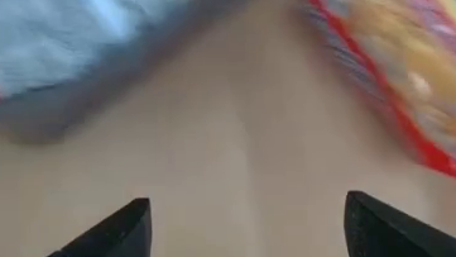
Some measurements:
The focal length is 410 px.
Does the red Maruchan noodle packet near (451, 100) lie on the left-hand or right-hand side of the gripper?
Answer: right
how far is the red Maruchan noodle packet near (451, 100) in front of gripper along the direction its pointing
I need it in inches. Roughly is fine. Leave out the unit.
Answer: 4
